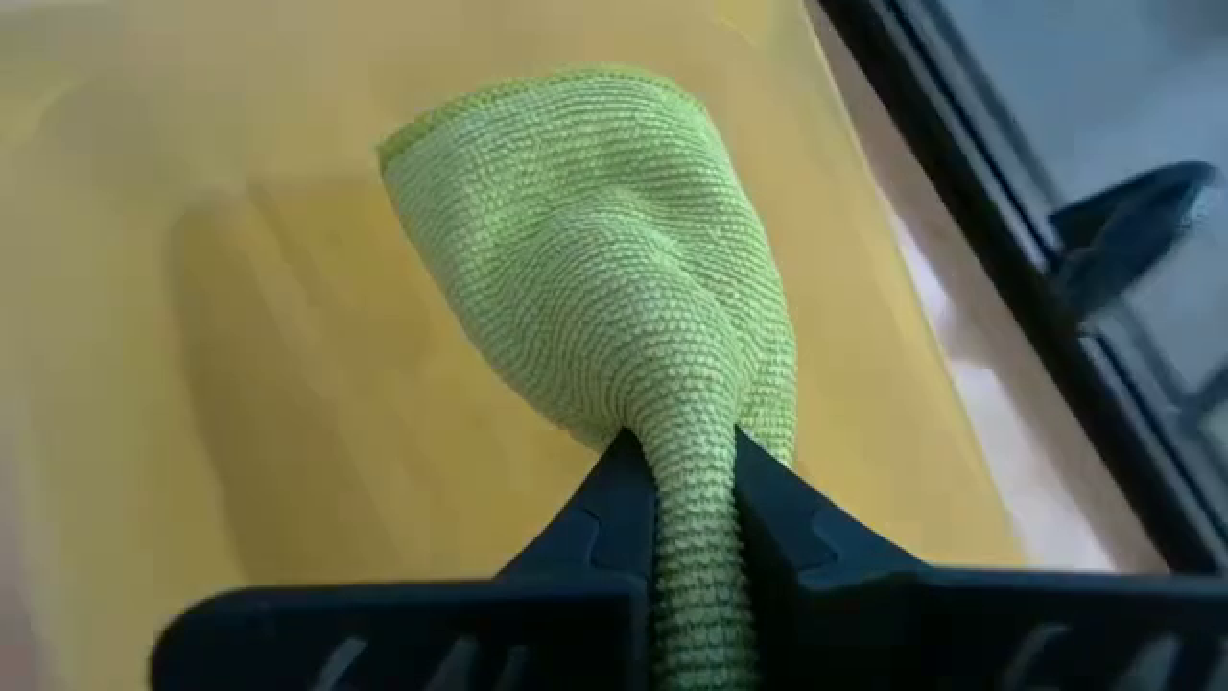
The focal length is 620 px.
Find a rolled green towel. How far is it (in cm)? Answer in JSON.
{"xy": [614, 269], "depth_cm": 10.6}
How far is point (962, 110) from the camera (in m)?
0.25
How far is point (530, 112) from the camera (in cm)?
12.2
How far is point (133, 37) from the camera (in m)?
0.18
